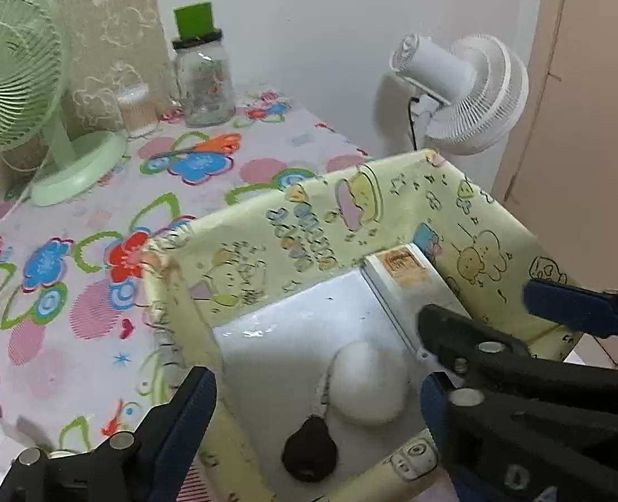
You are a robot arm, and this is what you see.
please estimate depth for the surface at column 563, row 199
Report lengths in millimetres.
918mm
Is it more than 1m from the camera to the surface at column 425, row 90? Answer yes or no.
no
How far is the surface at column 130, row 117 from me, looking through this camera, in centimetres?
46.2cm
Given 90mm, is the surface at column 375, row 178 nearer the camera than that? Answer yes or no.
no
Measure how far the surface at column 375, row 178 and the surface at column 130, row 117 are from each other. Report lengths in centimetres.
44.0cm
